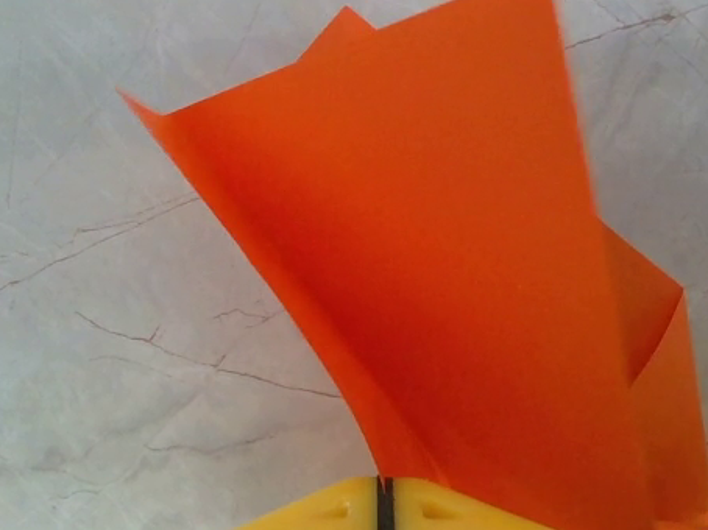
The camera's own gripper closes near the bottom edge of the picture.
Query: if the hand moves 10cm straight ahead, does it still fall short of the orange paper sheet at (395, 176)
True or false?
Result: False
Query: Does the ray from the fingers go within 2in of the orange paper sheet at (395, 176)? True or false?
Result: True
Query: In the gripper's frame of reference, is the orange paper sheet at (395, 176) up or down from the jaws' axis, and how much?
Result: 3.6cm up
